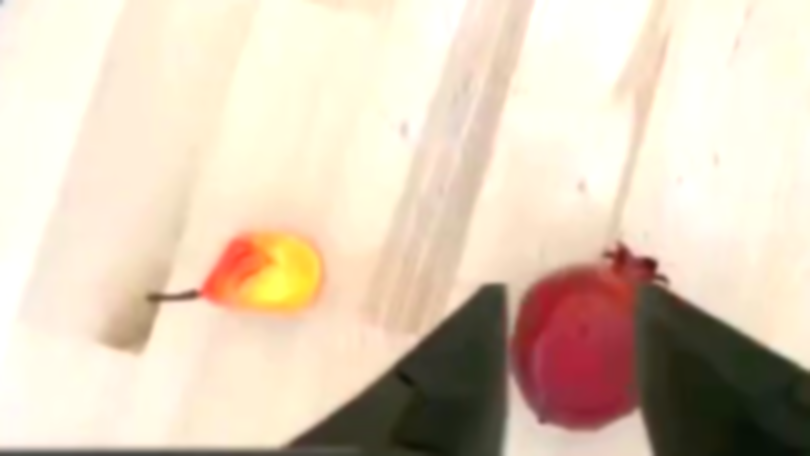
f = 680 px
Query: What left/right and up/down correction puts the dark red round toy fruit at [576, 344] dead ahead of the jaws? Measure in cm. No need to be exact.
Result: right 1 cm and down 5 cm
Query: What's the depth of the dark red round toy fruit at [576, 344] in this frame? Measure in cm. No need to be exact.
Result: 18 cm
